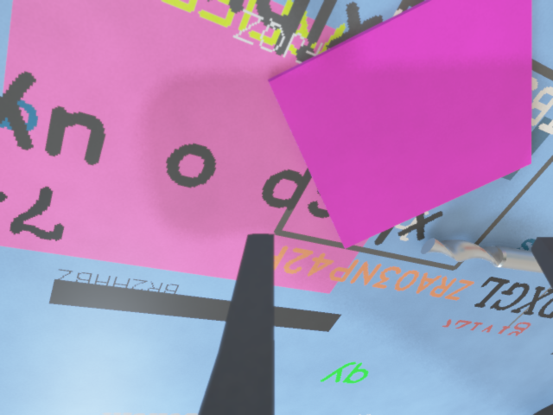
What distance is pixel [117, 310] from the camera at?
Around 7.7 inches.
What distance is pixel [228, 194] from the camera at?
Around 6.7 inches.
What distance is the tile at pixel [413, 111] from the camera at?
Around 6.4 inches.
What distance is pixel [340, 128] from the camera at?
Around 6.3 inches.
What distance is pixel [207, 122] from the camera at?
Around 5.9 inches.
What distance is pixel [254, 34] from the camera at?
Around 5.3 inches.
